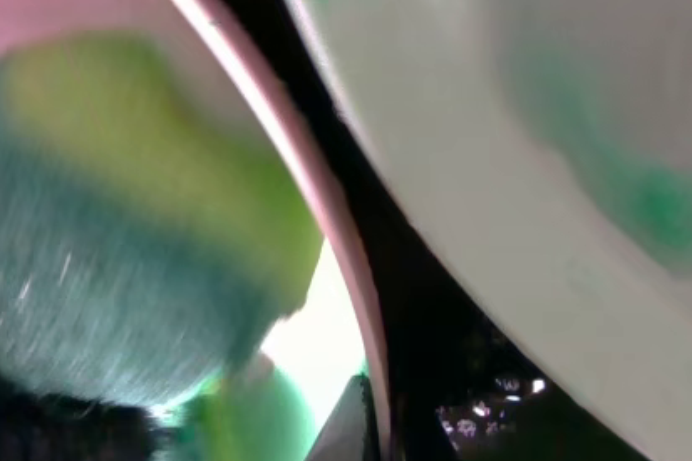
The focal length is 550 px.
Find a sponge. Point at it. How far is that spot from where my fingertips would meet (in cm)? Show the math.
Where the fingertips would meet: at (376, 422), depth ~ 9.5 cm
Sponge: at (134, 238), depth ~ 9.9 cm
Ahead = object depth - fingertip depth = 9.9 - 9.5 = 0.4 cm
Right of the fingertips ~ -4.4 cm
Down from the fingertips ~ -3.2 cm
Total distance = sqrt(ahead**2 + right**2 + down**2) = sqrt(0.4**2 + (-4.4)**2 + (-3.2)**2) = 5.5 cm
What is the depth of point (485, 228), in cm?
7.7
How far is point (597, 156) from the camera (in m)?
0.074
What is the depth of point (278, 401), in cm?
11.2
